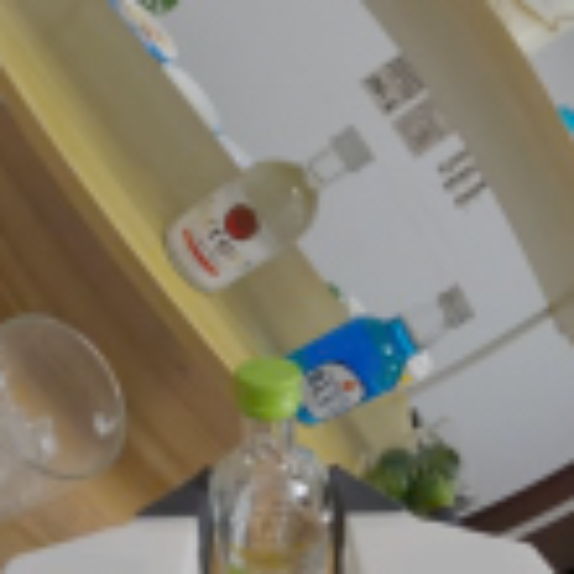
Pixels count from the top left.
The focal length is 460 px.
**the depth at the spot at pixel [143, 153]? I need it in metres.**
Around 0.23 metres

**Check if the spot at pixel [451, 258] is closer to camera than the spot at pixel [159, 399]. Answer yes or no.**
No

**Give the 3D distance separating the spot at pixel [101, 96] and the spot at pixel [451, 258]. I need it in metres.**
Around 1.99 metres

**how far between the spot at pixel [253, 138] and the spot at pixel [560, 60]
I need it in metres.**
Around 1.49 metres

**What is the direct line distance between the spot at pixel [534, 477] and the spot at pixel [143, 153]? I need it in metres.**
Around 3.11 metres

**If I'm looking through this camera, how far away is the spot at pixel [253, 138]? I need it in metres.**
Around 1.93 metres

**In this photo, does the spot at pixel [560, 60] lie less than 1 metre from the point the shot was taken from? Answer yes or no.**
No

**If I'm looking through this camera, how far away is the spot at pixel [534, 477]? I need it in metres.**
Around 2.46 metres

